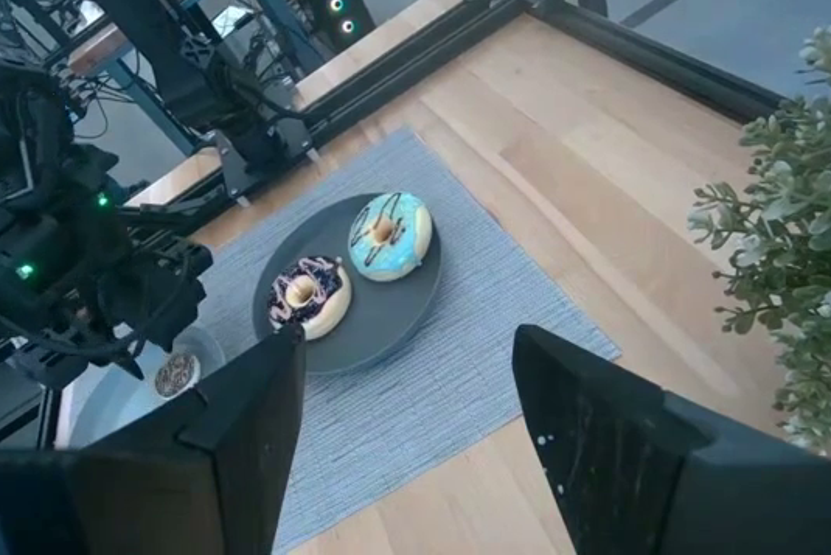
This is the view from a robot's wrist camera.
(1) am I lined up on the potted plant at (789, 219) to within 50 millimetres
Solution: No
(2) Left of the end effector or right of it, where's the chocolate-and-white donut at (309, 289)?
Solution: Left
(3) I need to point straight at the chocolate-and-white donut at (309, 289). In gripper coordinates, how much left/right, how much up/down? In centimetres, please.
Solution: 6.1 centimetres left, 12.3 centimetres down
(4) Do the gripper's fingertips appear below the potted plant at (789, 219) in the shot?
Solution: Yes
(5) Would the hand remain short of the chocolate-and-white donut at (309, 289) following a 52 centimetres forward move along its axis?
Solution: No
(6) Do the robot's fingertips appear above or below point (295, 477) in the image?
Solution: Above
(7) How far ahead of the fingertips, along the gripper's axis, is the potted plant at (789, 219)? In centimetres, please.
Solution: About 6.4 centimetres
